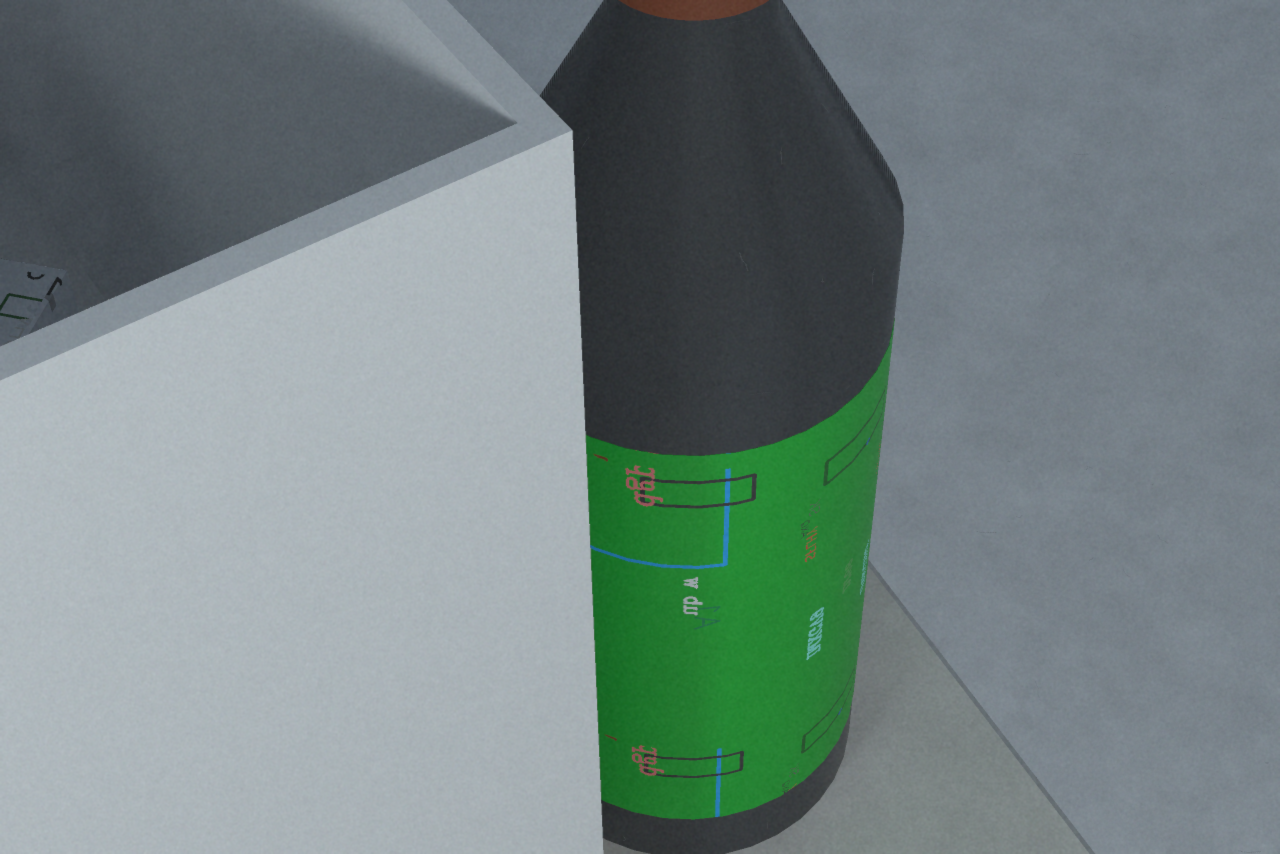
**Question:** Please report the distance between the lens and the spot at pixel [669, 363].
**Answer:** 34.1 centimeters or so.

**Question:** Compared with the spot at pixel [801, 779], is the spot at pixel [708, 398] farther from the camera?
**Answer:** No

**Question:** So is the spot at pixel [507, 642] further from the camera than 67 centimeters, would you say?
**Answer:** No

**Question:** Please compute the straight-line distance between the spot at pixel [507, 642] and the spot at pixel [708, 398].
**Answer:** Just about 5.0 centimeters.

